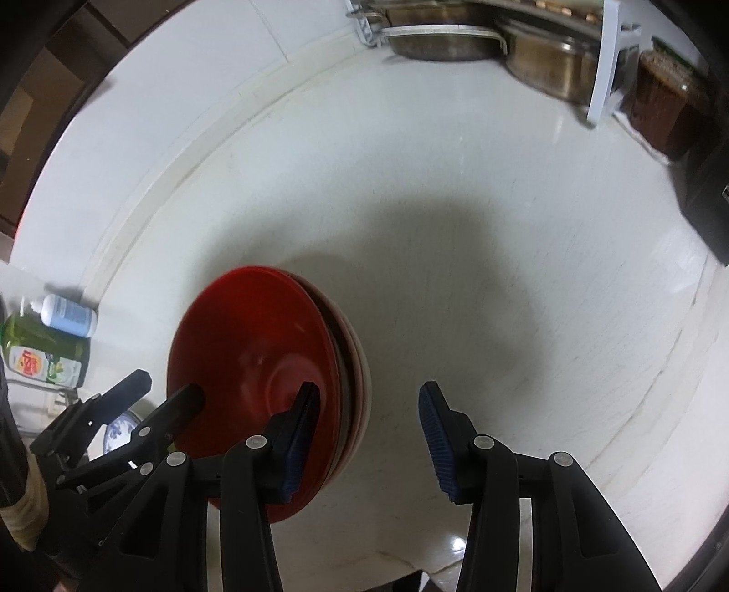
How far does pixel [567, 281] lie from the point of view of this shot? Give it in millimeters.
152 millimeters
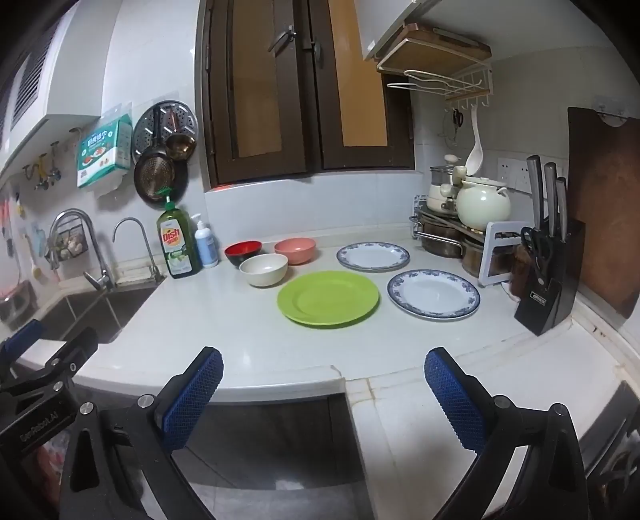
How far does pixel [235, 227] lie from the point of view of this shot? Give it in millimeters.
777 millimeters
